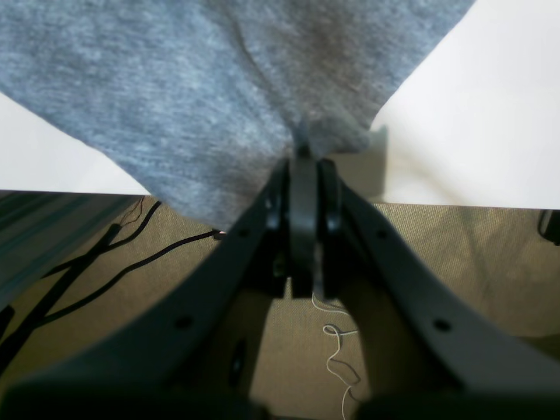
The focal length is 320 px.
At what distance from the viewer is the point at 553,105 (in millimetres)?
123

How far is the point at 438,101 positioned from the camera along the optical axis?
0.129 metres

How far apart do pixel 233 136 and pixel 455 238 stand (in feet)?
3.376

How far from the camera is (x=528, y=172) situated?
136 mm

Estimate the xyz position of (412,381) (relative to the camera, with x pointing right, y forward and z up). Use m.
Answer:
(0.025, 0.059, -0.033)

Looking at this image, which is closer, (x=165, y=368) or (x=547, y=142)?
(x=165, y=368)

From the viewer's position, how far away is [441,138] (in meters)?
0.135

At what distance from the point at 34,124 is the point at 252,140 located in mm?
106

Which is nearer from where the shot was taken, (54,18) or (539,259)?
(54,18)

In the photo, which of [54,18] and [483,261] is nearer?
[54,18]

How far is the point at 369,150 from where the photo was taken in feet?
0.466

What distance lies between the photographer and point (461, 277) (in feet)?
3.409

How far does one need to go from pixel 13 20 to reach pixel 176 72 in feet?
0.226

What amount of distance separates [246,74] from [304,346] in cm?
129.5

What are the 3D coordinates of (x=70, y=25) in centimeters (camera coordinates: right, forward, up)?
(-8.2, 13.4, 7.3)

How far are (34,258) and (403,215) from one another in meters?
0.887

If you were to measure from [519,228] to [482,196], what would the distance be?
101.9 centimetres

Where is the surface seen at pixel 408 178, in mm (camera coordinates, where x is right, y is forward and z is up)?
(61, 145, 15)

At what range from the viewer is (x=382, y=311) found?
0.067 meters

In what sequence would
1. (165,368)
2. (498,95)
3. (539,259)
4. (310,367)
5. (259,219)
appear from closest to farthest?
(165,368) < (259,219) < (498,95) < (539,259) < (310,367)

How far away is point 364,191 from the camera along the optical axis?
151mm

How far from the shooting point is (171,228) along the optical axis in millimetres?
1062

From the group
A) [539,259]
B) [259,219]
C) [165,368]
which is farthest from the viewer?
[539,259]
